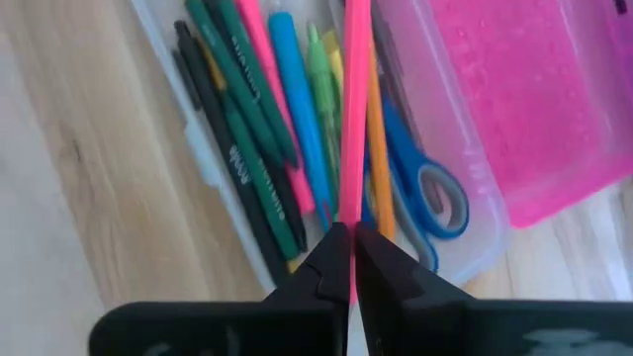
* **distance camera to point x=123, y=61:** 150 millimetres.
* **more distant of point x=268, y=166 / point x=609, y=48:** Point x=609, y=48.
* **point x=587, y=65 depth (from camera):** 229 millimetres.
